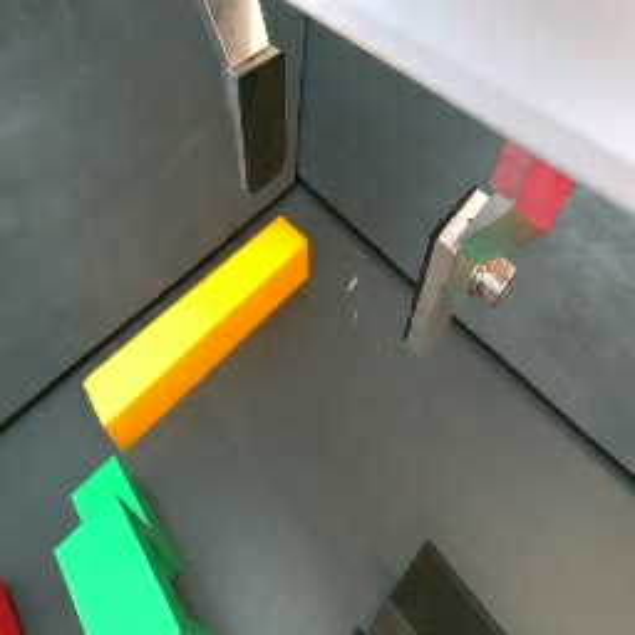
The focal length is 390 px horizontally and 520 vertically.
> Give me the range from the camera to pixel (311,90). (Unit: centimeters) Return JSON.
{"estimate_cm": 41.8}
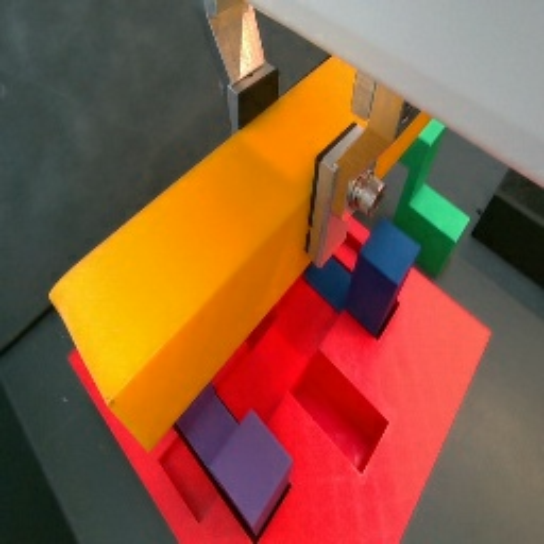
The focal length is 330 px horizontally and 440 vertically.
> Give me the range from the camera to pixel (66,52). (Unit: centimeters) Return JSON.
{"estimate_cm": 32.0}
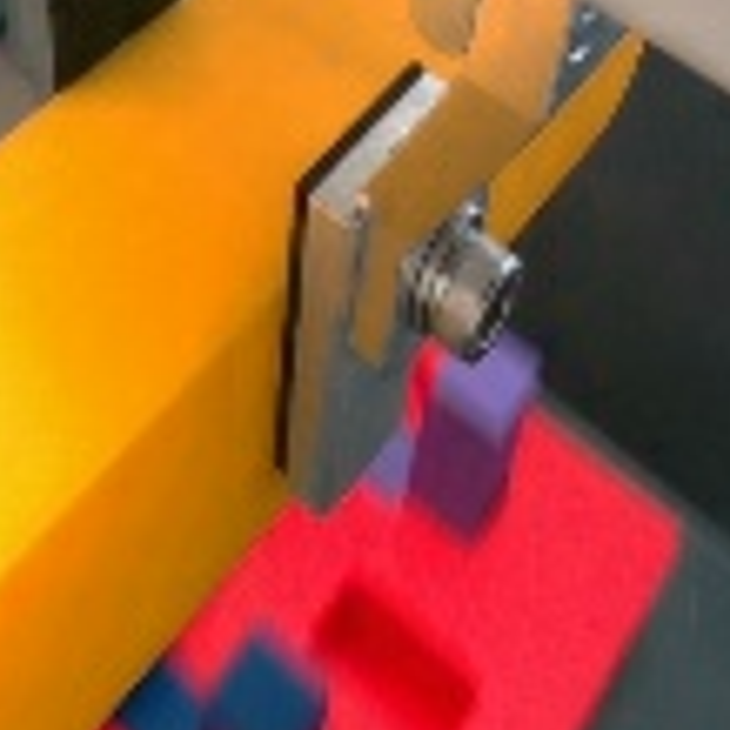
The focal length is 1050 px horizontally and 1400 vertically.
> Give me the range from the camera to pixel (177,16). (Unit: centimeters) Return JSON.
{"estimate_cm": 15.9}
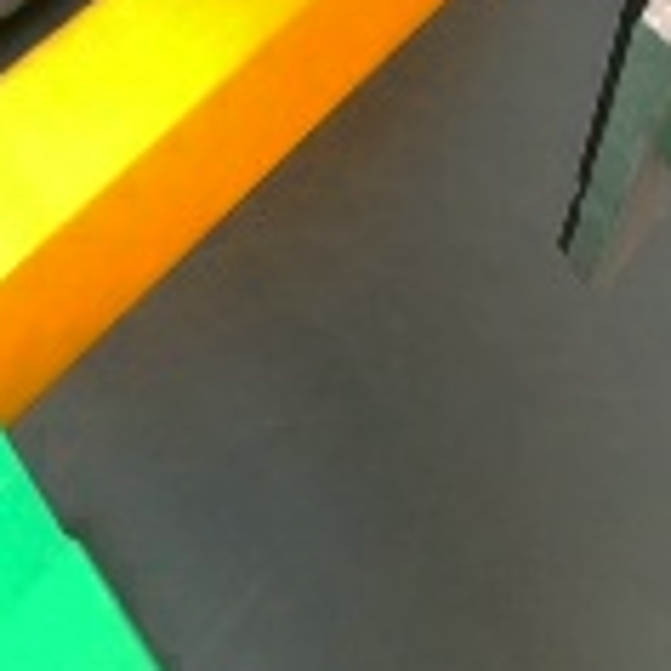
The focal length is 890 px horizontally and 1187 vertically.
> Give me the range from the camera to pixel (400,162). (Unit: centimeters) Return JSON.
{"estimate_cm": 24.0}
